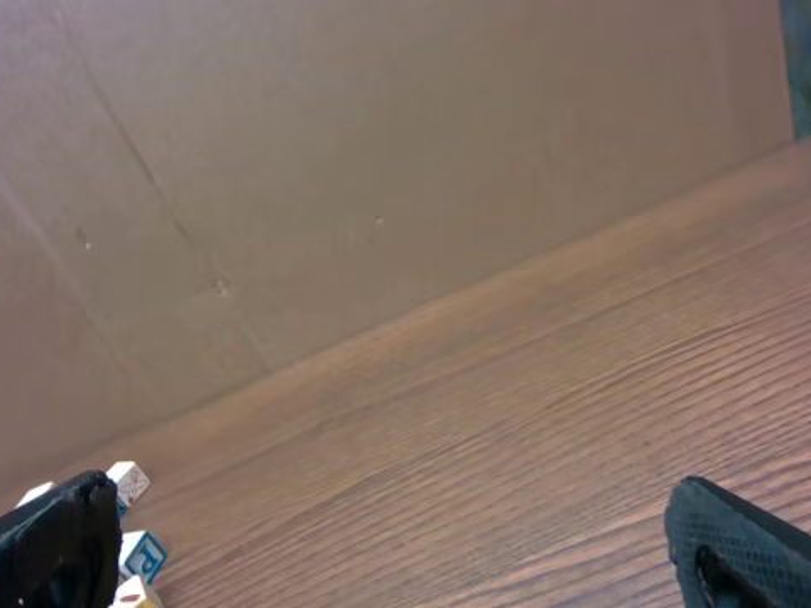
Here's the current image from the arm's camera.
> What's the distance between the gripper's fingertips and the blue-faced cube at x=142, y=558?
The fingertips are 15.7 in from the blue-faced cube at x=142, y=558.
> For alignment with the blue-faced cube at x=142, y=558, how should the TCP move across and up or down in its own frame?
Aligning the claw with the blue-faced cube at x=142, y=558 in the tool frame takes 7.8 in left and 10.6 in down.
